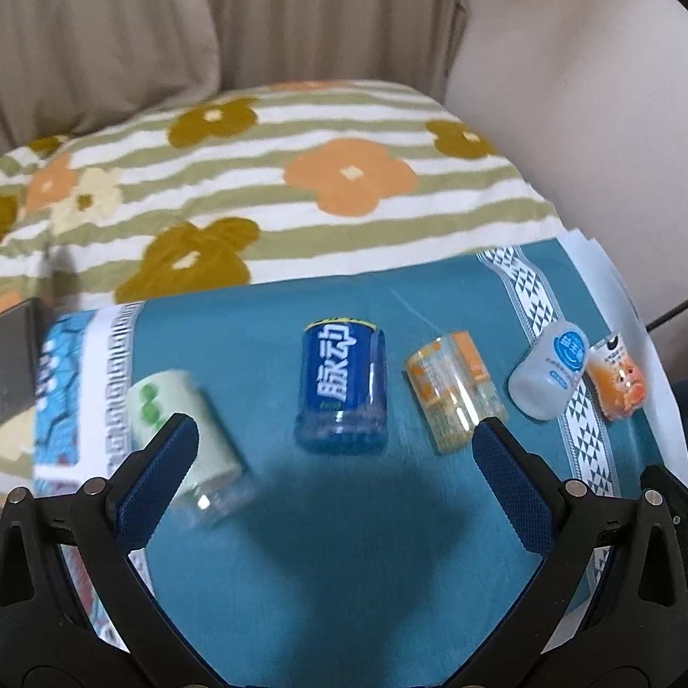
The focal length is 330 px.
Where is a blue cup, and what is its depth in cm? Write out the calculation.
Position in the image: (341, 391)
Endpoints: (300, 386), (386, 386)
Span in the image = 386 - 300 = 86 px
Physical span: about 5.7 cm
Depth = focal length * physical span / span in the image = 330 * 5.7 / 86 = 21.9 cm
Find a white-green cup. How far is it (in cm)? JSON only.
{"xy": [211, 438], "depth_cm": 19.4}
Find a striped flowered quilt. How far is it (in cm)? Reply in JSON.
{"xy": [260, 175], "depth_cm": 64.8}
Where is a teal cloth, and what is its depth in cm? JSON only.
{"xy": [340, 555], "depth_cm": 20.0}
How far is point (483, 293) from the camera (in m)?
0.321
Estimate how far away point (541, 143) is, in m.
0.735
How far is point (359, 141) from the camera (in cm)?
72.9
